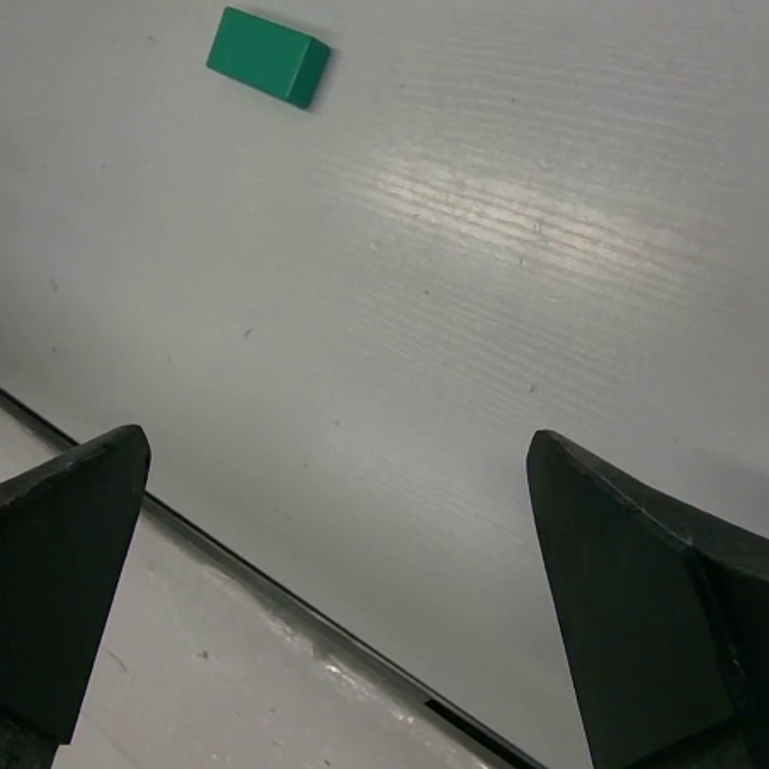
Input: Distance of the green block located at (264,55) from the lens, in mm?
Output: 306mm
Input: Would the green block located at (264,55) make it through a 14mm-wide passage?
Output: no
